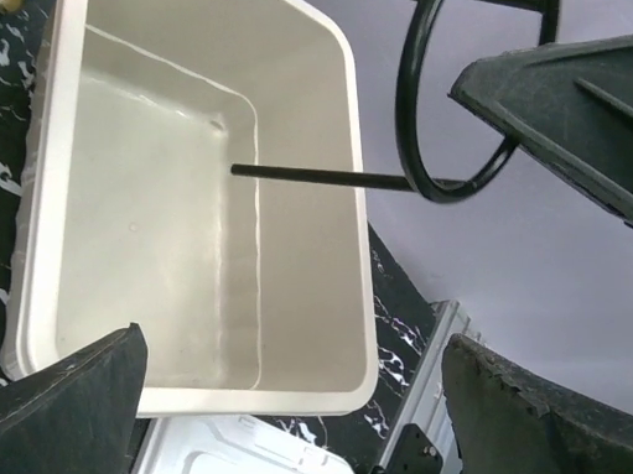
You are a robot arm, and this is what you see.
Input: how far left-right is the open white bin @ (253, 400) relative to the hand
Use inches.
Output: 0.8 left
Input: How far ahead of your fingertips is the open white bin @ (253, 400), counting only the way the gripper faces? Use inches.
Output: 1.7
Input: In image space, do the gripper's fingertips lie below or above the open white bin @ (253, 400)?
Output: above
